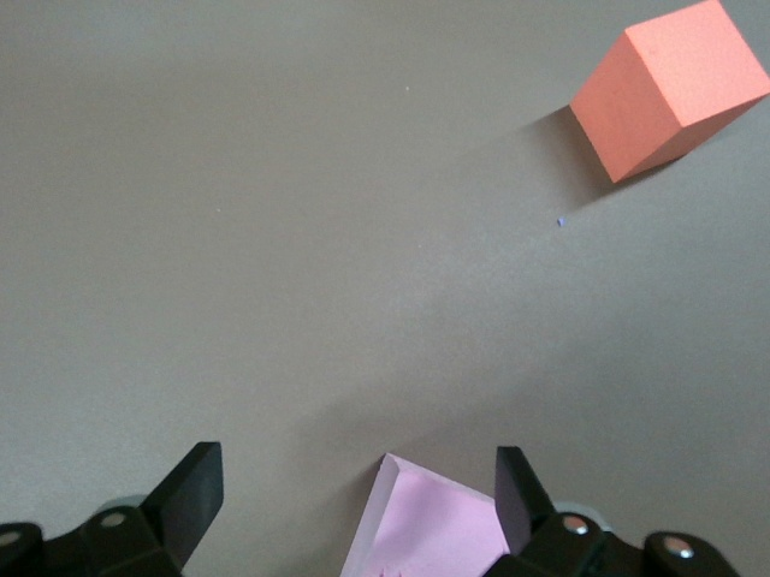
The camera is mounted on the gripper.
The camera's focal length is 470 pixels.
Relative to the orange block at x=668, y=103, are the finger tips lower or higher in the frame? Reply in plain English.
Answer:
The finger tips are lower in the frame.
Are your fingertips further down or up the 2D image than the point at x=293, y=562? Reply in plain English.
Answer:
The fingertips are further up in the 2D image.
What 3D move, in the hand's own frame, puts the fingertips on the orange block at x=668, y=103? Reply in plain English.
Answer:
The three-part move needed to put the fingertips on the orange block at x=668, y=103 is 15.0 centimeters to the right, 15.1 centimeters up and 8.1 centimeters forward.
